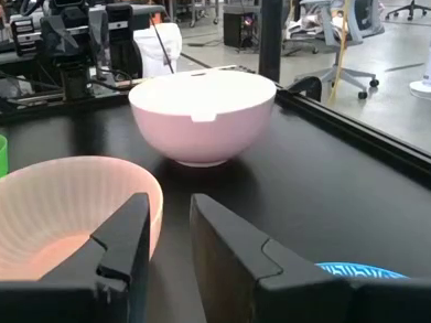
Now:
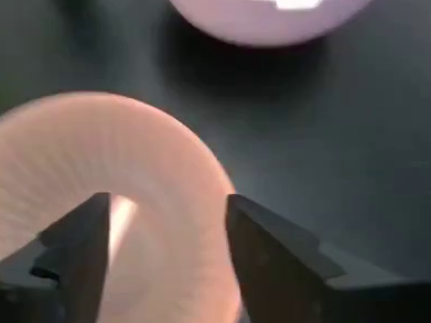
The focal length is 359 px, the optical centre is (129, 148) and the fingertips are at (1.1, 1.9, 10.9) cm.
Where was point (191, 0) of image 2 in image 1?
[154, 129]
